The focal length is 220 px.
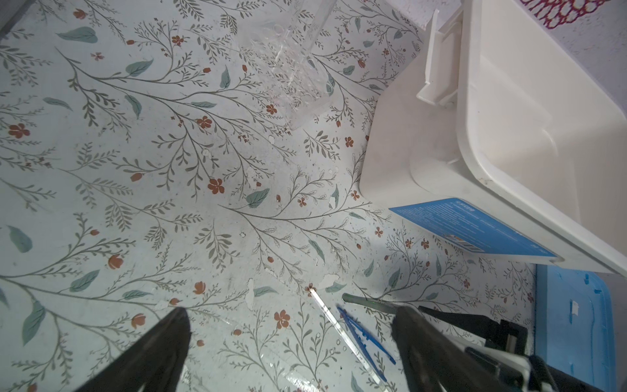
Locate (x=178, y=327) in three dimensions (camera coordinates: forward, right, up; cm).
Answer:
(8.4, -4.4, -4.8)

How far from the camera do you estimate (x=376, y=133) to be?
0.328m

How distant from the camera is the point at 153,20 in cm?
27.2

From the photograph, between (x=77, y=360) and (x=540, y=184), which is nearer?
(x=77, y=360)

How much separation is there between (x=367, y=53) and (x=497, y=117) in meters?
0.239

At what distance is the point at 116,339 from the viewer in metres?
0.200

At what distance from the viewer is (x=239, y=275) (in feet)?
0.813

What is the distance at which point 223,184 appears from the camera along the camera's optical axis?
0.859 feet

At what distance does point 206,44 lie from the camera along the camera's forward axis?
29.0 cm

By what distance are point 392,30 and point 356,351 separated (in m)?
0.532

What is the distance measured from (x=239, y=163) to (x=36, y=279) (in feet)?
0.672

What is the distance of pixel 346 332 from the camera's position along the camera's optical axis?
0.916 ft

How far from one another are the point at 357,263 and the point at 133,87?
340mm

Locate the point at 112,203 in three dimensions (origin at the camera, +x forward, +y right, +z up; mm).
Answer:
(219, -182, -9)

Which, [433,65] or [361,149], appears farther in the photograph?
[361,149]

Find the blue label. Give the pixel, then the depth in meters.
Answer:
(472, 226), 0.268 meters

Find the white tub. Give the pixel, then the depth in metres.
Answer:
(424, 142), 0.213 metres

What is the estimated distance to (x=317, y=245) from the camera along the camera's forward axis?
288mm

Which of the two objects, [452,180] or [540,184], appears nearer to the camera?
[452,180]
